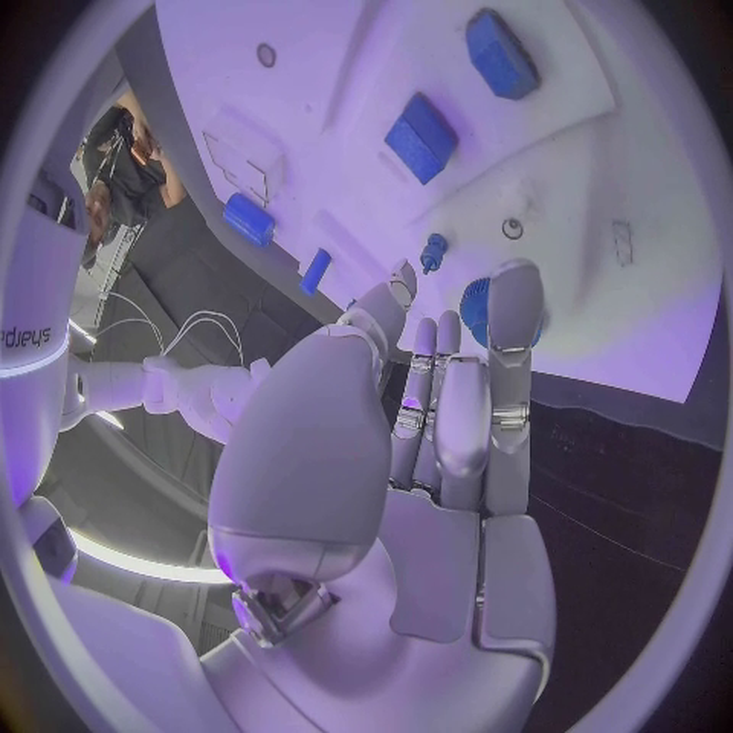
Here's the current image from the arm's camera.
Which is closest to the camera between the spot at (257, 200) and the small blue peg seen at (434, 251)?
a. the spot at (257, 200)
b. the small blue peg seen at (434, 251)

b

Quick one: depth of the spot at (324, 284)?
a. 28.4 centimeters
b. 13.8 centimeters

a

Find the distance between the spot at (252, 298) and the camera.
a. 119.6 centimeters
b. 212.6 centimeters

a

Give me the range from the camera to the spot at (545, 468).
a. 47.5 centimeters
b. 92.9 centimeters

a

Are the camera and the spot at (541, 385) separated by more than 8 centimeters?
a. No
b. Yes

b

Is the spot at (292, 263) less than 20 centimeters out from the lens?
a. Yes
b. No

b

